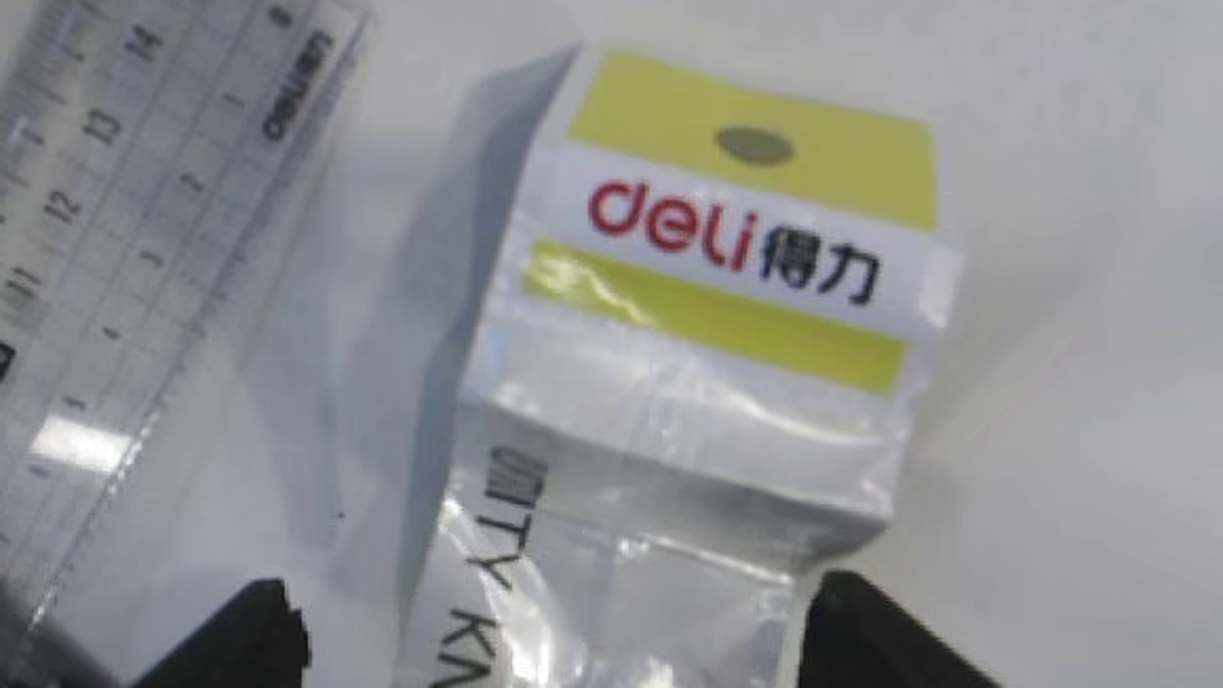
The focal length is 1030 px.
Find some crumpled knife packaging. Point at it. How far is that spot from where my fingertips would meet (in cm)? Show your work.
Where the fingertips would meet: at (542, 606), depth ≈ 12.1 cm
Crumpled knife packaging: at (686, 450), depth ≈ 9.2 cm
Ahead = object depth − fingertip depth = 9.2 − 12.1 = -2.9 cm
Right of the fingertips ≈ 1.3 cm
Down from the fingertips ≈ -2.0 cm
Total distance = √(ahead² + right² + down²) = √((-2.9)² + 1.3² + (-2.0)²) = 3.8 cm
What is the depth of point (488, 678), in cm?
10.8
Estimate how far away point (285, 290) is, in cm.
12.0
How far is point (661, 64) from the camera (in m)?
0.107
